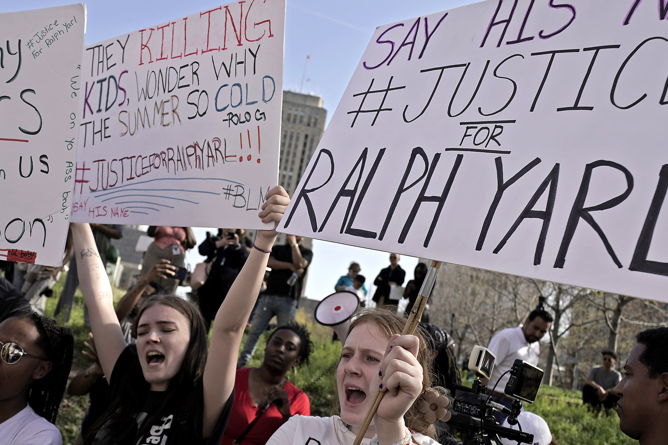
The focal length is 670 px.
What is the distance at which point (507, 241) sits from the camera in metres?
1.84

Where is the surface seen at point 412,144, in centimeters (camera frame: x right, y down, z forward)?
(26, -25, 223)

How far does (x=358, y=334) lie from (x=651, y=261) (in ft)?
3.31

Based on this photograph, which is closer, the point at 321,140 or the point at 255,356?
the point at 321,140

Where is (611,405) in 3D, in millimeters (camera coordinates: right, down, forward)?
(4372, 2886, 10707)

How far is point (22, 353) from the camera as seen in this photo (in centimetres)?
275

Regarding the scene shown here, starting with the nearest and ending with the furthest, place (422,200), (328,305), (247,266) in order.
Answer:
(422,200) → (247,266) → (328,305)

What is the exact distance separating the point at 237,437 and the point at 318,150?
2108mm

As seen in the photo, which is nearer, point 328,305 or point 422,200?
point 422,200

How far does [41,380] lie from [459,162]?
213cm

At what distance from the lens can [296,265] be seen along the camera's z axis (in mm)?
7785

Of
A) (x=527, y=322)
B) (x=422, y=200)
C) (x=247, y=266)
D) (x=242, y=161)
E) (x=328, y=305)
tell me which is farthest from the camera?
(x=527, y=322)

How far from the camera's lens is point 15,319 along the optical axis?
114 inches

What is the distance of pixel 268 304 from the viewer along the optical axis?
8087 mm

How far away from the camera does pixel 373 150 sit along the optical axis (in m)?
2.33

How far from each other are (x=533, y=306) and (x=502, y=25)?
33.8 metres

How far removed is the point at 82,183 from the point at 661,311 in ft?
73.6

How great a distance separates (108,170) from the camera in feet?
11.9

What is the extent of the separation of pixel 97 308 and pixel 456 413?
1670mm

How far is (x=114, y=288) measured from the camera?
1674 centimetres

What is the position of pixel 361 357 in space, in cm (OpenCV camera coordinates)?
(9, 46, 227)

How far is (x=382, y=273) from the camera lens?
431 inches
